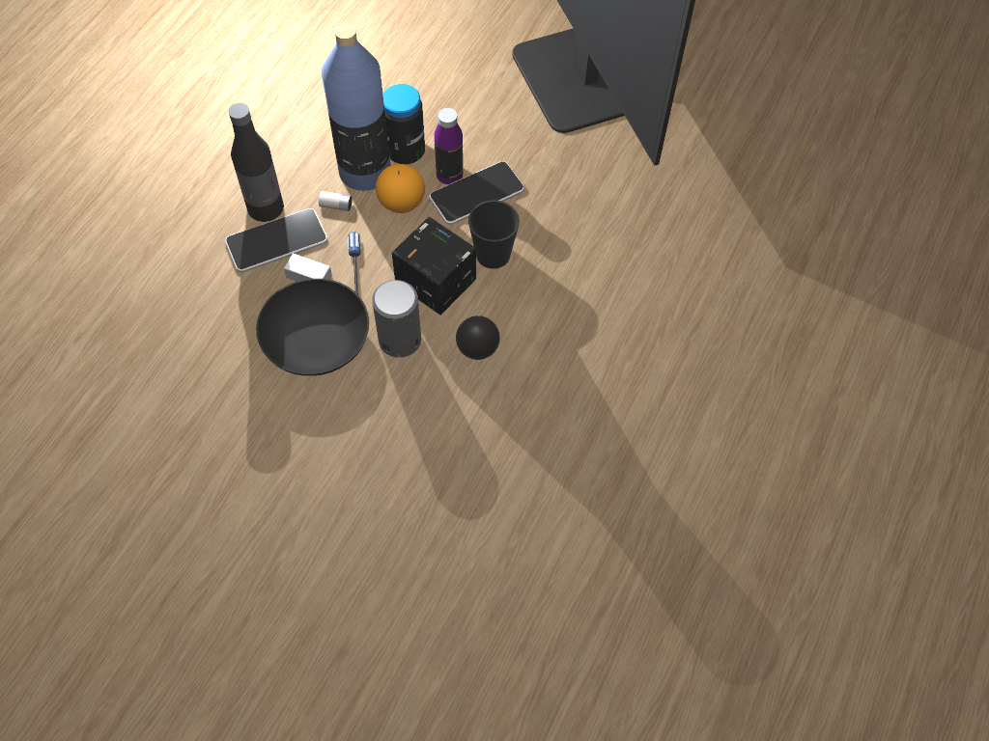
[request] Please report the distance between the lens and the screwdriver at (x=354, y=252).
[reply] About 5.7 feet
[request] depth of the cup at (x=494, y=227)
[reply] About 5.8 feet
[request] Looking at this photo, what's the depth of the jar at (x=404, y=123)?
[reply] About 5.8 feet
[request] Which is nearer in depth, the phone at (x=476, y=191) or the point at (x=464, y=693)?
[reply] The point at (x=464, y=693)
